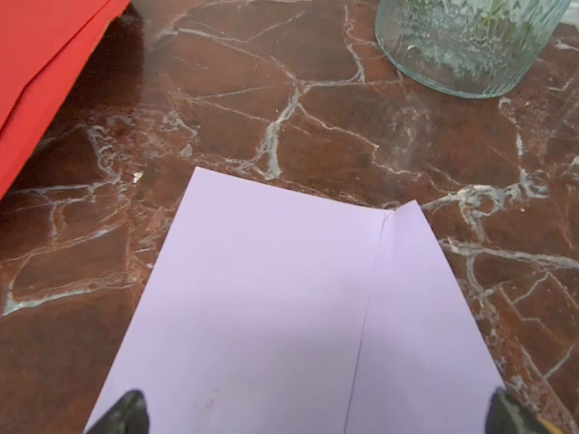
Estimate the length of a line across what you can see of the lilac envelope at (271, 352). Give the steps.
Actual span ≈ 16.1 cm
Endpoints: (118, 352), (489, 352)
Apparent span = 489 - 118 = 371 px
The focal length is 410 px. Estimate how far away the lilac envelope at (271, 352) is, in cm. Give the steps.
Distance = focal length * actual span / apparent span = 410 * 16.1 / 371 = 17.8 cm
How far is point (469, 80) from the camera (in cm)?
29.5
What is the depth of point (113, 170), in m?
0.216
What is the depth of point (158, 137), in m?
0.234
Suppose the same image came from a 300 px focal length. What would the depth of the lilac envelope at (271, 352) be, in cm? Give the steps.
Distance = focal length * actual span / apparent span = 300 * 16.1 / 371 = 13.0 cm
